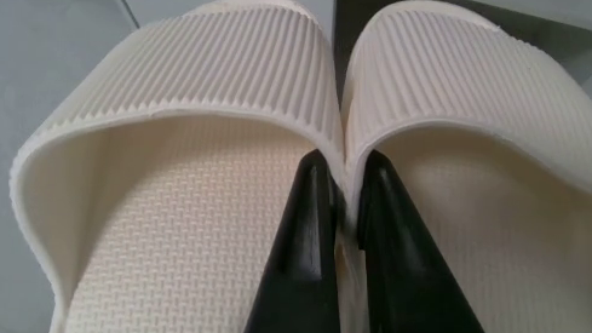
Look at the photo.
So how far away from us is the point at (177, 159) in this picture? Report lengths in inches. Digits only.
6.6
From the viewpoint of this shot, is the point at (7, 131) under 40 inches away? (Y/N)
Y
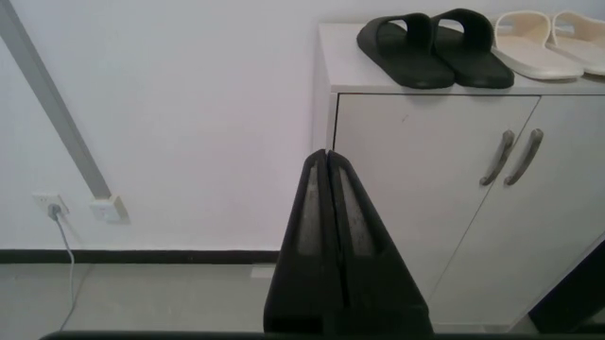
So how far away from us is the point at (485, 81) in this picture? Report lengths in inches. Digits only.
14.4
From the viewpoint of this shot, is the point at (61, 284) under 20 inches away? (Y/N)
N
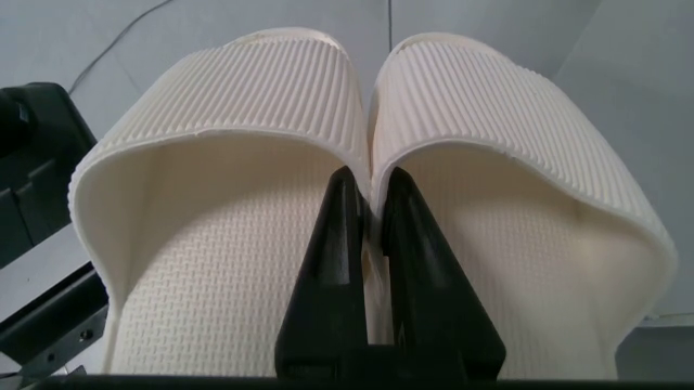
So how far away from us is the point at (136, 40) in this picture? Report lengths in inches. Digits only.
41.8
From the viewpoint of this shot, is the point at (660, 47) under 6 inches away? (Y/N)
N
